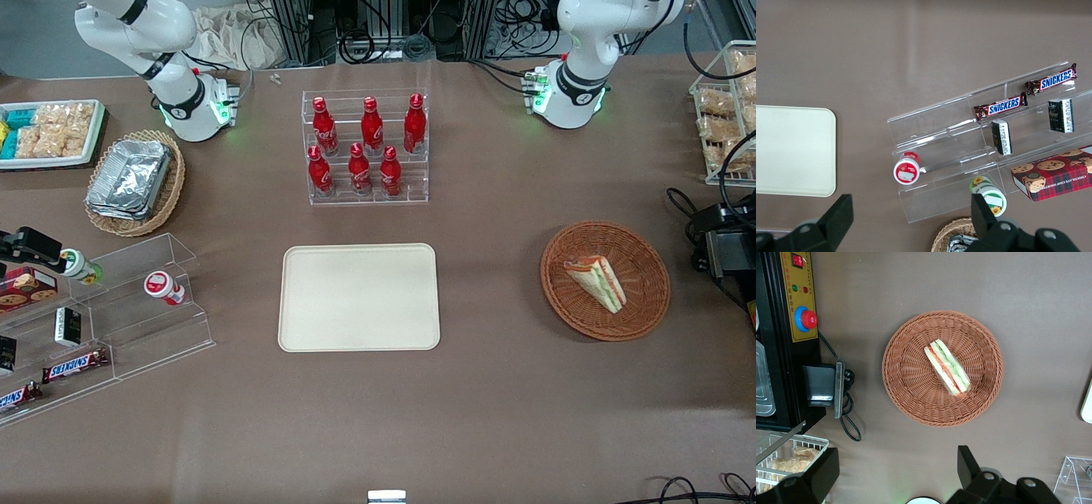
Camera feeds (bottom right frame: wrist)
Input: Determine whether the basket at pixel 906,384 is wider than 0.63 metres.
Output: No.
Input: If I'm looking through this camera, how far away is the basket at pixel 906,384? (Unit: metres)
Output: ~0.560 metres.
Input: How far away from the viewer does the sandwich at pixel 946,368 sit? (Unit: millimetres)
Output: ~442 millimetres.
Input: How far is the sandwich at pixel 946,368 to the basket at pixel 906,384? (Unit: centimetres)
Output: ~15.8 centimetres.
